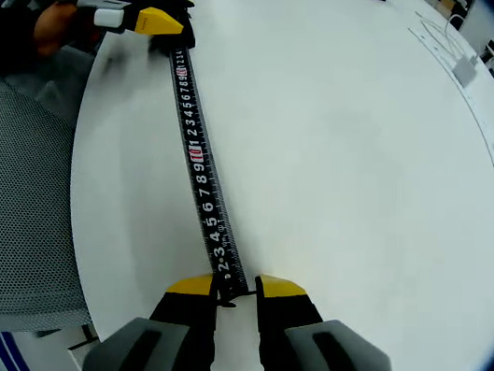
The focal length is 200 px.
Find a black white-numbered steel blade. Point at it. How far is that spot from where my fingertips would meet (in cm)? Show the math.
Where the fingertips would meet: pixel (236, 273), depth ≈ 12.5 cm
Black white-numbered steel blade: pixel (218, 235), depth ≈ 11.6 cm
Forward = object depth - fingertip depth = 11.6 - 12.5 = -0.9 cm
Right of the fingertips ≈ -1.2 cm
Down from the fingertips ≈ -3.0 cm
Straight-line distance = sqrt(forward^2 + right^2 + down^2) = sqrt((-0.9)^2 + (-1.2)^2 + (-3.0)^2) = 3.4 cm
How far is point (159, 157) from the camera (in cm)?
16.0
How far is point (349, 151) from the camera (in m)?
0.134
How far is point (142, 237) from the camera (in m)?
0.144
